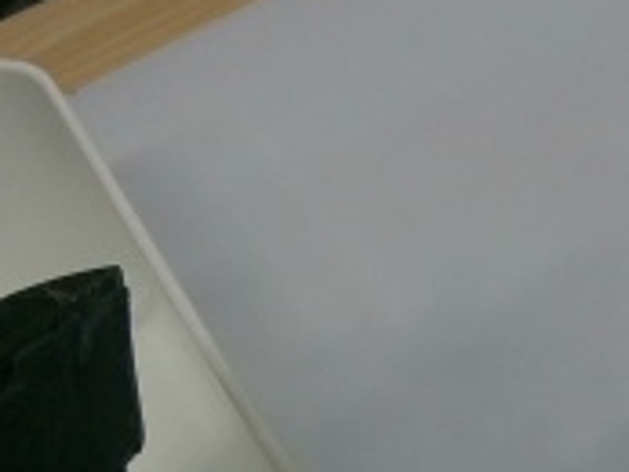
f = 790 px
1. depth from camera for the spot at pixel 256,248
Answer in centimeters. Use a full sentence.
The z-distance from the camera to the spot at pixel 256,248 is 29.6 cm.
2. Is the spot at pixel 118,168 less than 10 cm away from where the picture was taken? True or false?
False.
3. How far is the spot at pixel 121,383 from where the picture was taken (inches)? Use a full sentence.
The distance from the camera to the spot at pixel 121,383 is 3.4 in.
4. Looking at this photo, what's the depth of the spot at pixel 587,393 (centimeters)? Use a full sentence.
Along the camera's viewing axis, the spot at pixel 587,393 is 23.9 cm out.
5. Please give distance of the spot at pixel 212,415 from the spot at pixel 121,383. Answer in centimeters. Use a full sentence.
The distance of the spot at pixel 212,415 from the spot at pixel 121,383 is about 17.6 cm.
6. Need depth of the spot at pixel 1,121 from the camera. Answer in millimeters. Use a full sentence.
In camera coordinates, the spot at pixel 1,121 has a depth of 237 mm.
